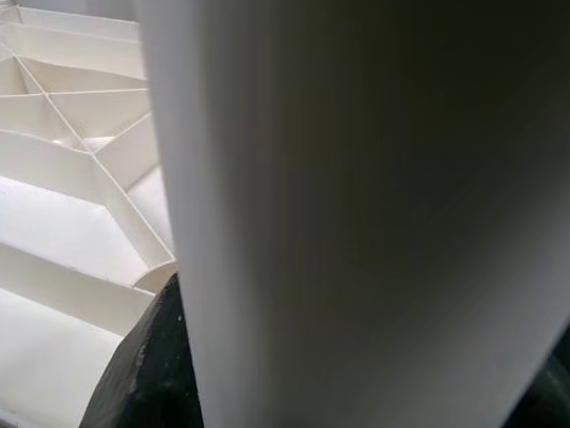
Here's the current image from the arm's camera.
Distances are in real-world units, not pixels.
The straight-line distance between the point at [195, 119] and the point at [164, 365] is 34 mm.
The point at [164, 365] has a depth from the camera of 60 mm.
From the camera's viewpoint, the closer of the point at [60, 131] and the point at [195, 119] is the point at [195, 119].
